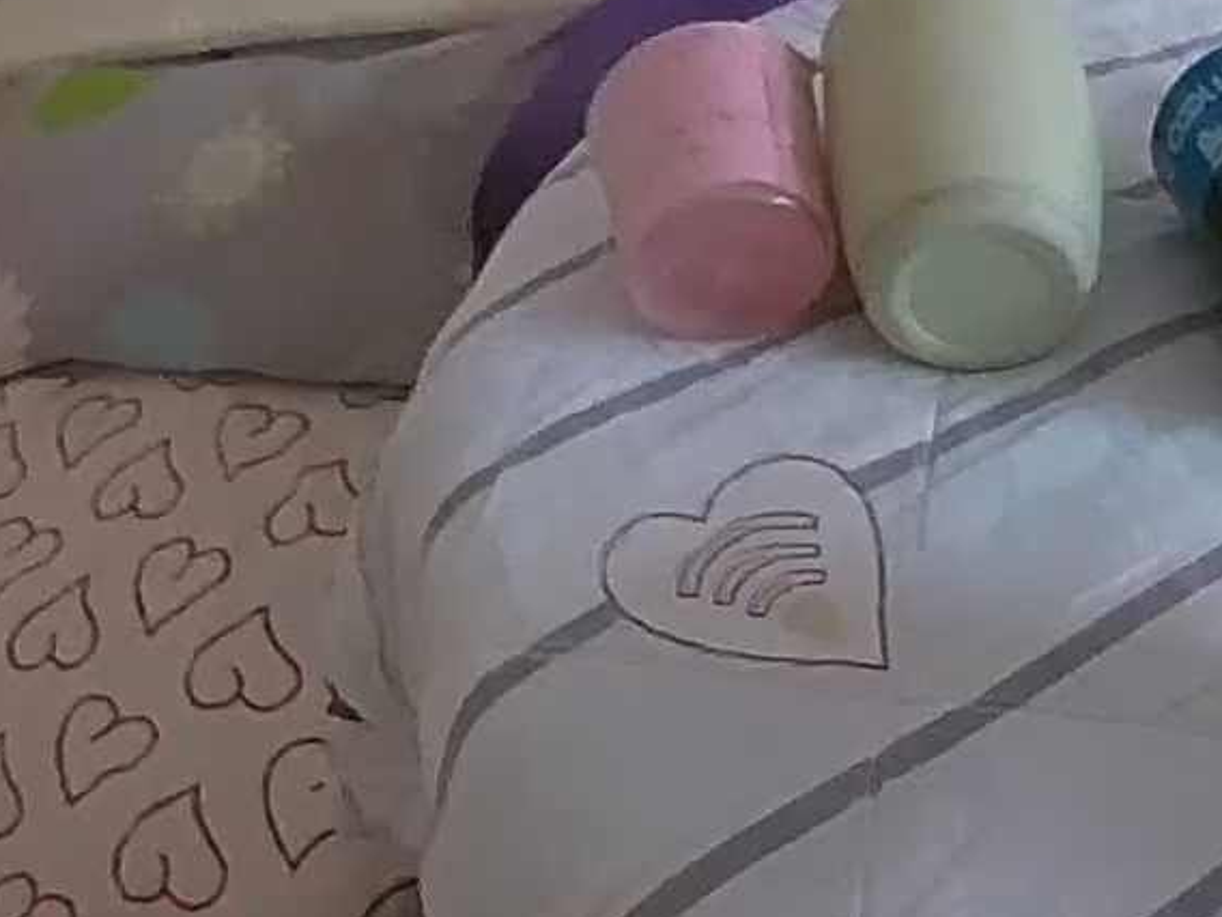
1. gripper aperture needed for the pink cup at [700, 130]?
1. 6 cm
2. 8 cm
1. 6 cm
2. How far away does the striped cloth sit from the point where this was shot?
1. 109 cm
2. 26 cm
3. 53 cm
4. 13 cm
2. 26 cm
3. How far is the pink cup at [700, 130] from me, looking through this camera?
1. 33 cm
2. 18 cm
1. 33 cm
